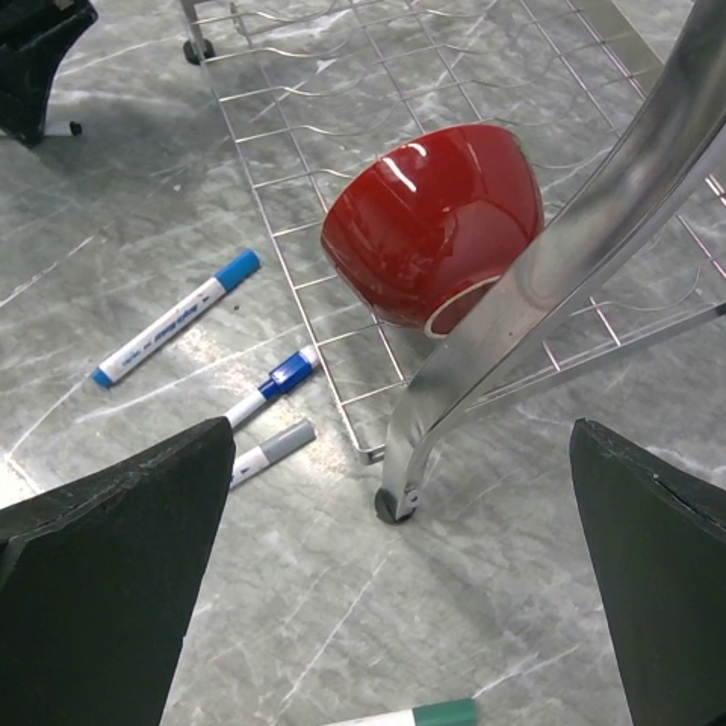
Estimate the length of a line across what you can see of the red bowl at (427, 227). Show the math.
Physical span ≈ 10.3 cm
Edges: (360, 296), (516, 140)
Span in pixels = sqrt((516 - 360)^2 + (296 - 140)^2) = 221 px
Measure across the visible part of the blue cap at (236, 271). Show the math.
Physical span ≈ 2.8 cm
Edges: (221, 283), (256, 257)
Span in pixels = sqrt((256 - 221)^2 + (283 - 257)^2) = 44 px
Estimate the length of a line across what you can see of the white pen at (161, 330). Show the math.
Physical span ≈ 12.1 cm
Edges: (97, 382), (254, 256)
Span in pixels = sqrt((254 - 97)^2 + (382 - 256)^2) = 201 px
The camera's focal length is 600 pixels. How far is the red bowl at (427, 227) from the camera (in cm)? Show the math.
Depth = focal length * physical span / span in pixels = 600 * 10.3 / 221 = 28.0 cm
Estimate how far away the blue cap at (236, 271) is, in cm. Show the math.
Depth = focal length * physical span / span in pixels = 600 * 2.8 / 44 = 38.2 cm
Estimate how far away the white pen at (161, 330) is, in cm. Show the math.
Depth = focal length * physical span / span in pixels = 600 * 12.1 / 201 = 36.1 cm
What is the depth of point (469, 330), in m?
0.18
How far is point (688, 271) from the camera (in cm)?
41.1
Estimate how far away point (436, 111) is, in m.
0.46
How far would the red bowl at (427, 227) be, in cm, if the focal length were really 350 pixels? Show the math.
Depth = focal length * physical span / span in pixels = 350 * 10.3 / 221 = 16.3 cm
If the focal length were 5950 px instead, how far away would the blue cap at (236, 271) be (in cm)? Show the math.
Depth = focal length * physical span / span in pixels = 5950 * 2.8 / 44 = 378.6 cm
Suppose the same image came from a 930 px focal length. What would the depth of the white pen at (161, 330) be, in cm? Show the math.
Depth = focal length * physical span / span in pixels = 930 * 12.1 / 201 = 56.0 cm
